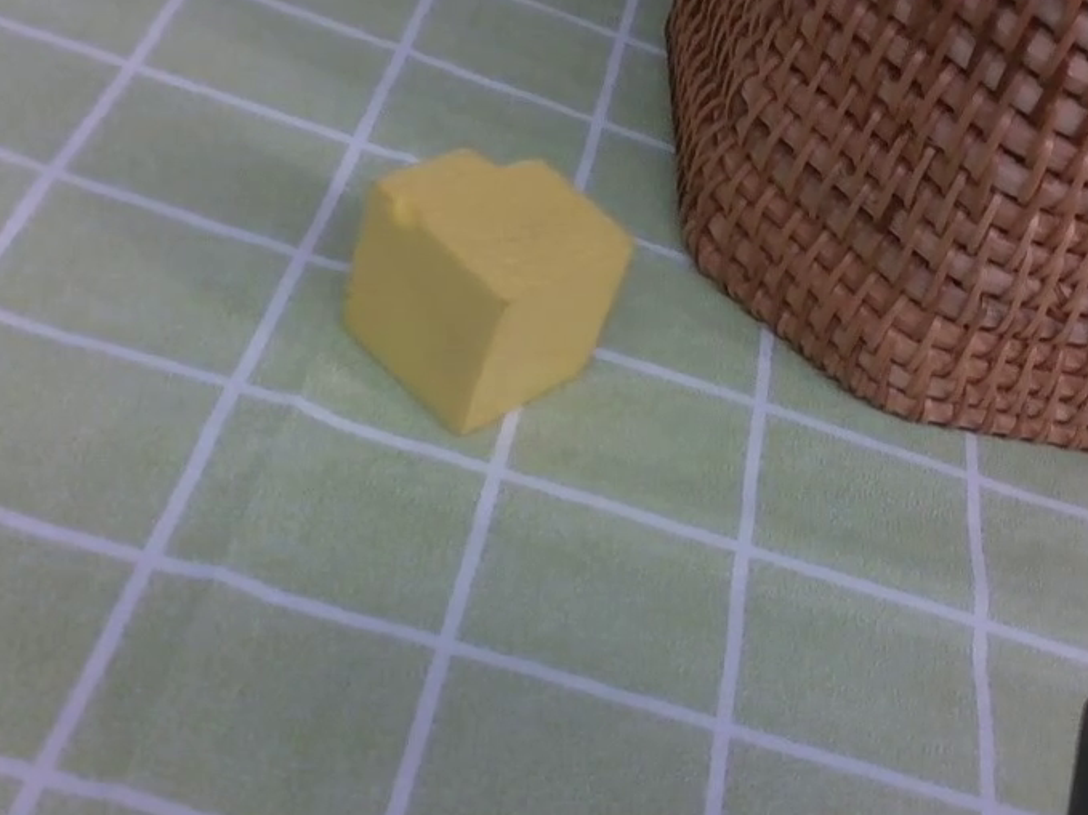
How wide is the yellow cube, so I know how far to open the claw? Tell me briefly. The physical width of the yellow cube comes out to 0.053 meters.
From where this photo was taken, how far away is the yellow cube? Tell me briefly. In this image, the depth of the yellow cube is roughly 0.247 meters.
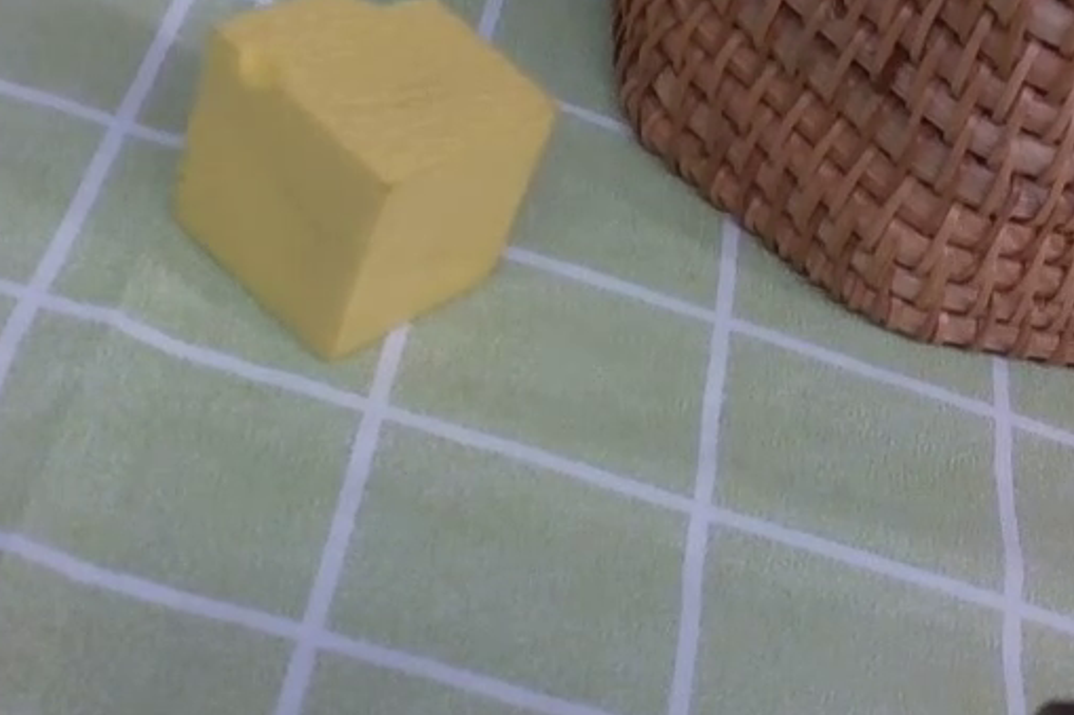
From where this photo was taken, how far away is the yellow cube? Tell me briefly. In this image, the depth of the yellow cube is roughly 0.249 meters.
